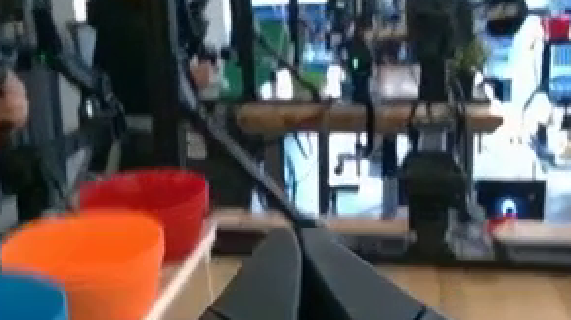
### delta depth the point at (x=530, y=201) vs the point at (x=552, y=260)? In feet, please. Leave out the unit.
5.5

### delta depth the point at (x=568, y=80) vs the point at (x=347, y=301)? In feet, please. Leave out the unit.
13.3

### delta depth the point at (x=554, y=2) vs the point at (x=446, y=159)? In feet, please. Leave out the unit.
11.7

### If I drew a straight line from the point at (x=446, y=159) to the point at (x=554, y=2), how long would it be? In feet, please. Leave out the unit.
13.3

